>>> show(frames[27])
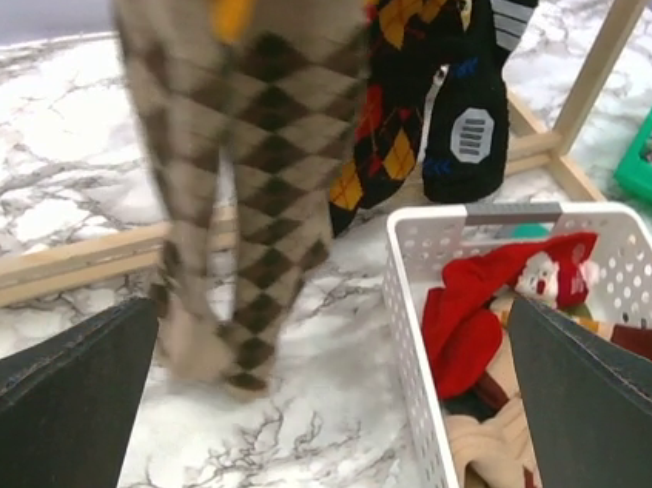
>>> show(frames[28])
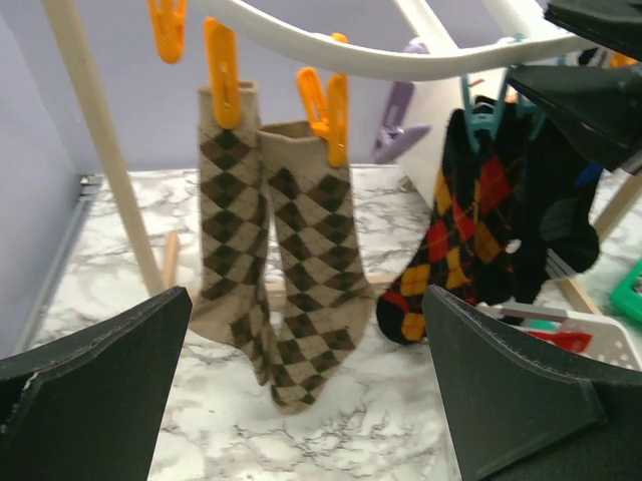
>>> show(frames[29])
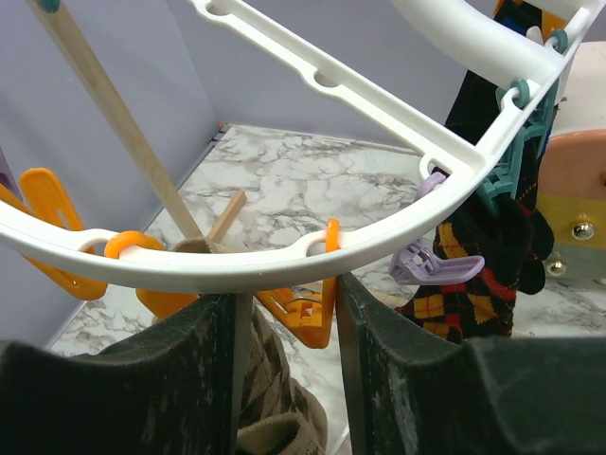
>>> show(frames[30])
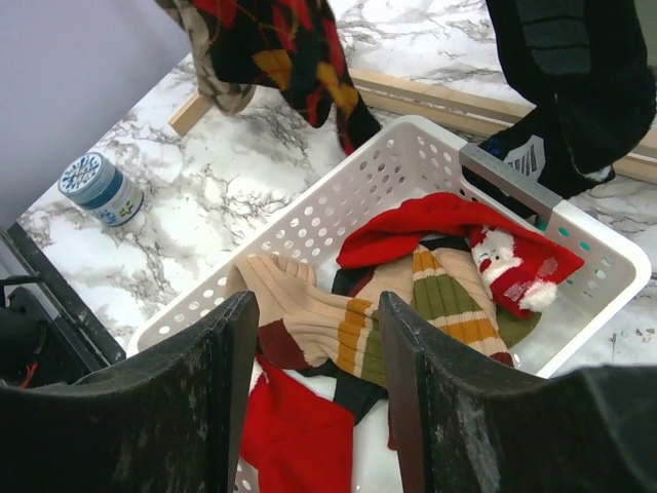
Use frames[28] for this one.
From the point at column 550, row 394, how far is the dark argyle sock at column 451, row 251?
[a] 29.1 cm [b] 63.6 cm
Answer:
a
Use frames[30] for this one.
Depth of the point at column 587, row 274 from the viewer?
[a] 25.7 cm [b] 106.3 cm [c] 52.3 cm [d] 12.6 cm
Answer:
a
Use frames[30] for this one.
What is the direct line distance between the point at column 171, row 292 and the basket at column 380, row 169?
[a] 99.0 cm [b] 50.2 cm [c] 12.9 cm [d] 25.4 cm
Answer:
d
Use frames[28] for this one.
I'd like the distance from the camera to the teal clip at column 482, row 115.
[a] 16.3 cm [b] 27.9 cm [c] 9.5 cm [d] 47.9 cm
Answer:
b
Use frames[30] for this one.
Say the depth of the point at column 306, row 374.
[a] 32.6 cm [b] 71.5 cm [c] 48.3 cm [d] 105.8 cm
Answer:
a
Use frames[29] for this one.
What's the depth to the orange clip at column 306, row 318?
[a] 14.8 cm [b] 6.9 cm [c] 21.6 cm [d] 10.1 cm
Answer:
a
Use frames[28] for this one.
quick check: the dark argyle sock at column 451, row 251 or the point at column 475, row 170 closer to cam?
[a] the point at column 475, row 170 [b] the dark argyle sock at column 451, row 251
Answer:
a
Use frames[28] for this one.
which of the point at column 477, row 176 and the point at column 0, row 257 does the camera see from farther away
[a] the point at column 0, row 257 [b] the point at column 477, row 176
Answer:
a
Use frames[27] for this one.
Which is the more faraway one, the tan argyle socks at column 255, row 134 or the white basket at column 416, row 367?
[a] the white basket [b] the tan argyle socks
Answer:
a
